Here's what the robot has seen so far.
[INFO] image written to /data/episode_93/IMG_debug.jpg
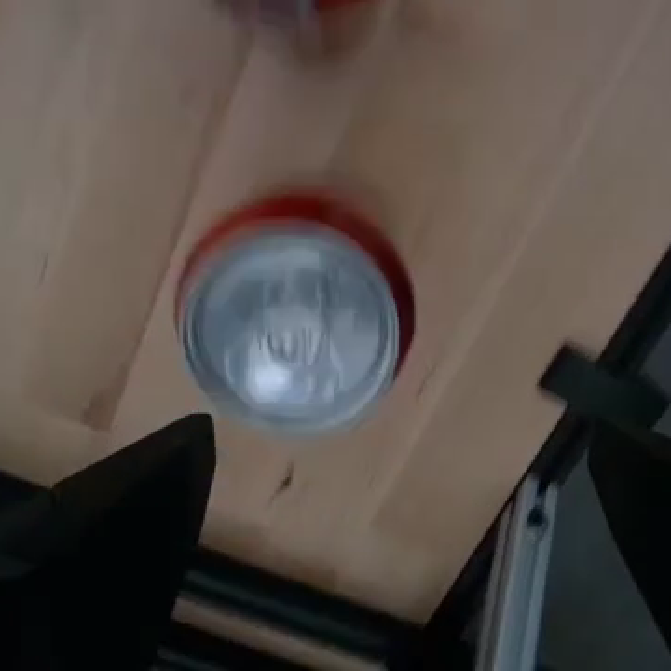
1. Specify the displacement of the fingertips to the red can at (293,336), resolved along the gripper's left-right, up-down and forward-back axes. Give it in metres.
left by 0.02 m, up by 0.01 m and forward by 0.04 m
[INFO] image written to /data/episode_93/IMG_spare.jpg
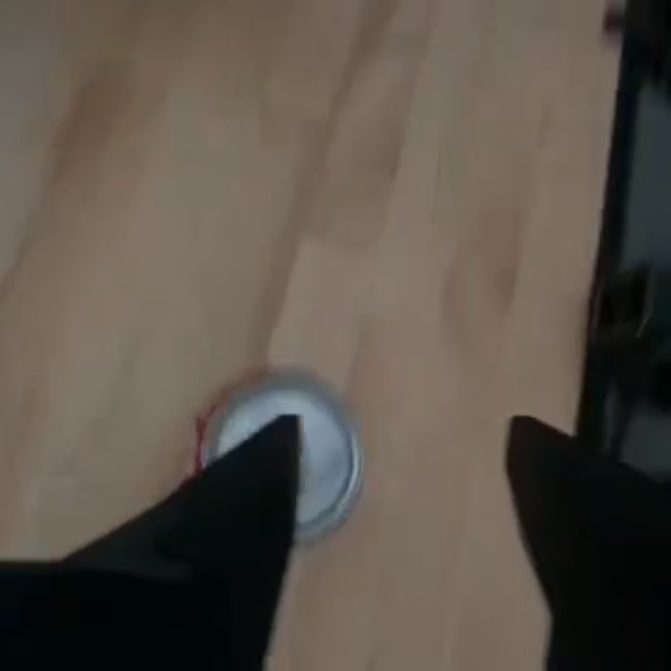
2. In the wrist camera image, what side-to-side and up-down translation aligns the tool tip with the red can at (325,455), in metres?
left by 0.02 m and down by 0.05 m
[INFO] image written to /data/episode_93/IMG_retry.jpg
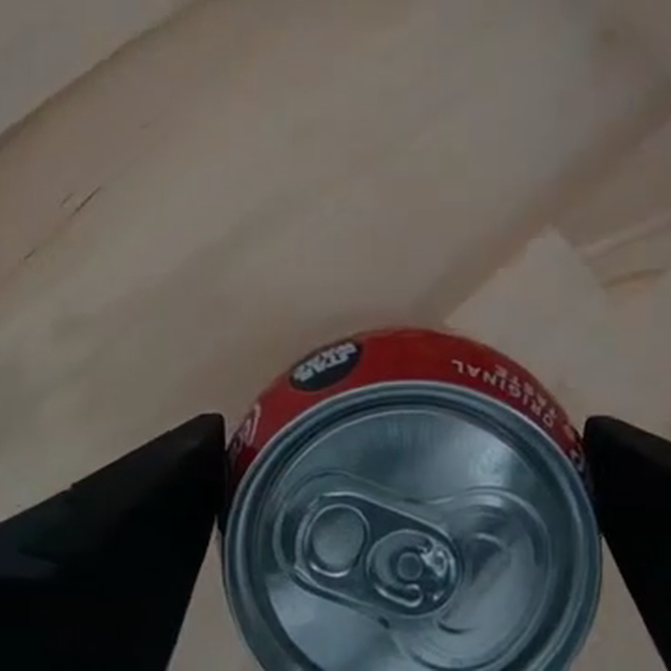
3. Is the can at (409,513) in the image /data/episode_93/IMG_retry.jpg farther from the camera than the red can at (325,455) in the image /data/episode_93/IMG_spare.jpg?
no
